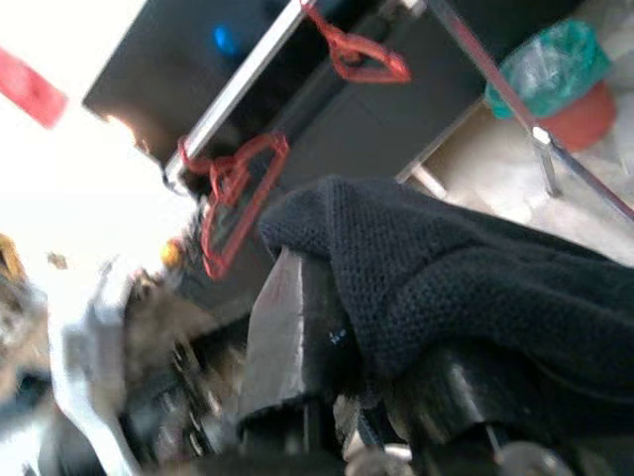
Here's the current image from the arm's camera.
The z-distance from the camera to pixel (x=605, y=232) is 85.9 centimetres.
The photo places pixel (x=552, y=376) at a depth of 6.3 centimetres.
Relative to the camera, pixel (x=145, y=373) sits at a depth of 16.2 centimetres.
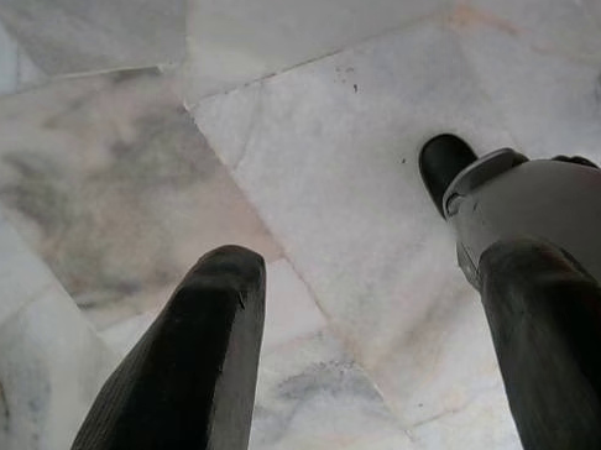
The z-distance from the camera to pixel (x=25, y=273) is 72.8 centimetres.
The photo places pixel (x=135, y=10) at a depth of 62.3 centimetres.
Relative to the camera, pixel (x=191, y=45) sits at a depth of 61.9 centimetres.
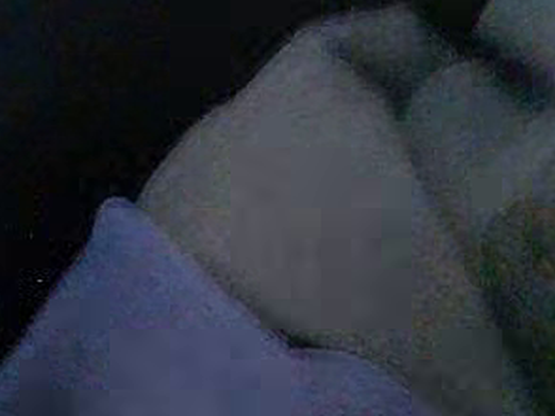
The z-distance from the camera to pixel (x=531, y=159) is 12.3 centimetres.
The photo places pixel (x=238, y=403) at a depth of 10.8 centimetres.
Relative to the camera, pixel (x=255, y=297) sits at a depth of 12.2 centimetres.
